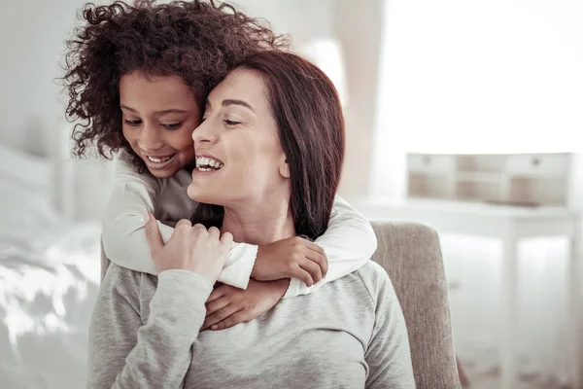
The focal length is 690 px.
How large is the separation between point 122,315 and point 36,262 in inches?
43.5

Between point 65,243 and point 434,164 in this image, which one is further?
point 434,164

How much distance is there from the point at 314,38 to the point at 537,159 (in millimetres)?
1667

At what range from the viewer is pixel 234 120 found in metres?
0.93

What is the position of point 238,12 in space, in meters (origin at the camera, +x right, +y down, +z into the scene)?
(-0.08, -0.27, 1.01)

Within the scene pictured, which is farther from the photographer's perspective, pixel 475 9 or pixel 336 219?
pixel 475 9

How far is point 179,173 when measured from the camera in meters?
1.07

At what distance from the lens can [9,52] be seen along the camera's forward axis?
317 cm

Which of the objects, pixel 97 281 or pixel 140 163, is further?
pixel 97 281

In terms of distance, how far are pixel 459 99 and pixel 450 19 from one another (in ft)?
1.23

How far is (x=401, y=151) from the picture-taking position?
137 inches

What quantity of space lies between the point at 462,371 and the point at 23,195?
6.35 ft

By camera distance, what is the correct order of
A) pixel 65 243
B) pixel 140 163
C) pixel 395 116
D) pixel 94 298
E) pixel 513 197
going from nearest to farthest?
pixel 140 163, pixel 94 298, pixel 65 243, pixel 513 197, pixel 395 116

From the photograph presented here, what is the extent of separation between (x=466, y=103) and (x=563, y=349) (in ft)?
3.76

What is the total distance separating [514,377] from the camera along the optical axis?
8.14 feet

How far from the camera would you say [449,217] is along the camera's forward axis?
2.64 meters

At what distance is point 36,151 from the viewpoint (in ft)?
10.9

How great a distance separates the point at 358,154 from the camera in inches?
152

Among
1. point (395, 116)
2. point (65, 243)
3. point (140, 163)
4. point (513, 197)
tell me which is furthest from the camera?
point (395, 116)

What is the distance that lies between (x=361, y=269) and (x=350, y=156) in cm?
291

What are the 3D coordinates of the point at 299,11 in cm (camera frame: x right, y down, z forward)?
(5, -103, 388)

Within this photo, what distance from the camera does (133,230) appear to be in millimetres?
916

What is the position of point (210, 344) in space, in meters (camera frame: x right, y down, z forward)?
(-0.10, 0.19, 0.86)
